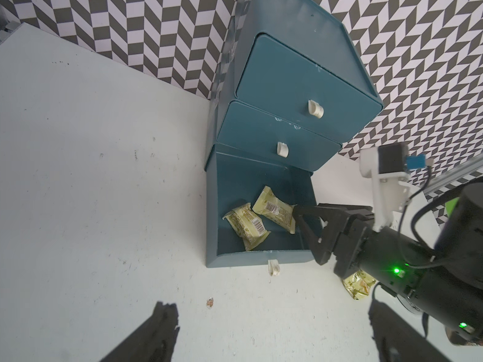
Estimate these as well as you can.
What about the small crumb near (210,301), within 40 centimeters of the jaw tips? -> yes
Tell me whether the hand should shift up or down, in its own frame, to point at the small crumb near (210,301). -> down
